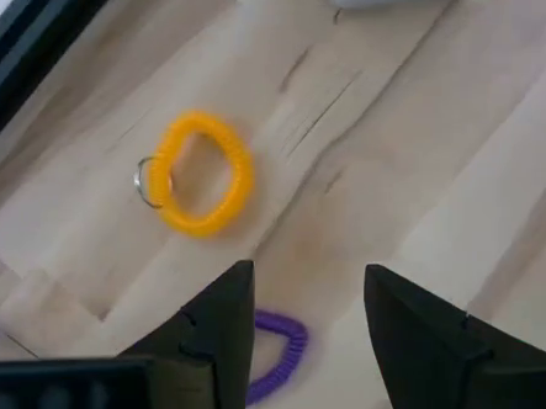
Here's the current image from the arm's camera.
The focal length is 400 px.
Quick one: depth of the spot at pixel 56,111? No need to be exact. -> 20 centimeters
Depth of the spot at pixel 248,22 from the viewer? No need to be exact. -> 19 centimeters
What's the camera's distance to the orange keychain at 199,174? No need to be exact. -> 19 centimeters
Give me the depth of the spot at pixel 376,296. No need to be exact. -> 9 centimeters
